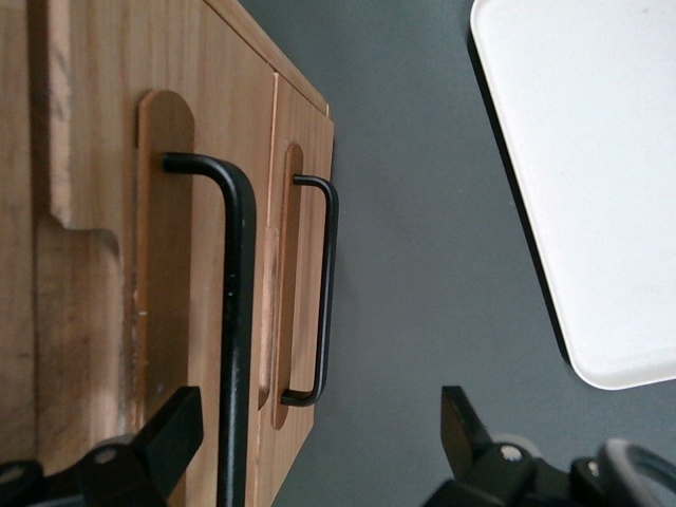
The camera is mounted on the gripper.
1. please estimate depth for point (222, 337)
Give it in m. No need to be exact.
0.15 m
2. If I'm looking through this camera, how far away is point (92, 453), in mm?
96 mm
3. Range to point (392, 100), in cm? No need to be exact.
39 cm
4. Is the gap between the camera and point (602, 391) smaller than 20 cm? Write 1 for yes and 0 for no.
0
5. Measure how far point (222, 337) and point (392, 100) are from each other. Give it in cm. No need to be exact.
31 cm
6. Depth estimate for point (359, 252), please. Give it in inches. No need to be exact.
16 in
